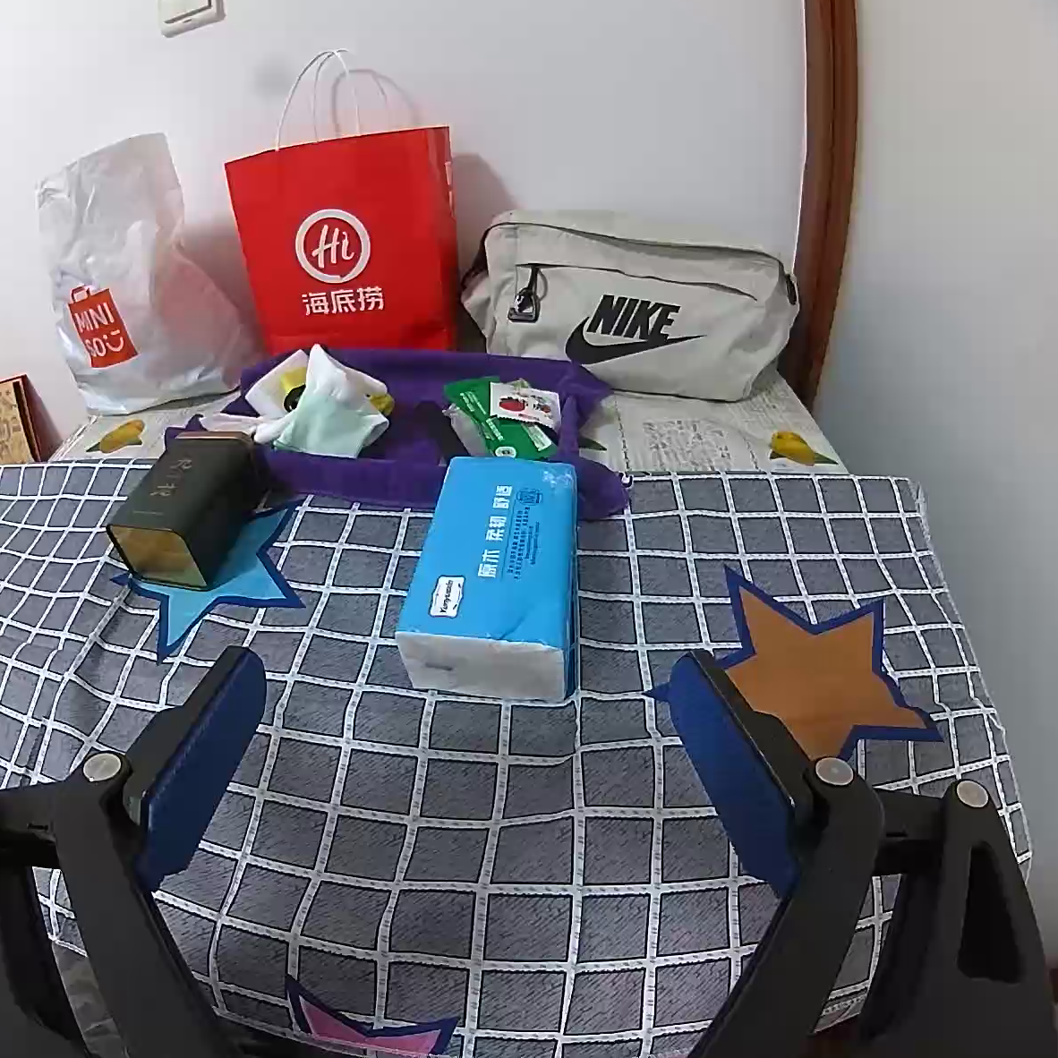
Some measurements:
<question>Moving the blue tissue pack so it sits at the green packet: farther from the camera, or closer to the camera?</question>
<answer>farther</answer>
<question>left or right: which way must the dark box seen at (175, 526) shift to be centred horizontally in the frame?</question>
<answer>right</answer>
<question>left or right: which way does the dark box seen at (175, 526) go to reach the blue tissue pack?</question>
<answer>right</answer>
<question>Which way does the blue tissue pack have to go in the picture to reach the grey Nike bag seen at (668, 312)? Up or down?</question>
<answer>up</answer>
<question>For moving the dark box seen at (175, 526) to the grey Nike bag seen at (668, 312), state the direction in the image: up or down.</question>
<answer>up</answer>
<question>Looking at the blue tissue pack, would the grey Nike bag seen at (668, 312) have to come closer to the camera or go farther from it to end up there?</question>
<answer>closer</answer>
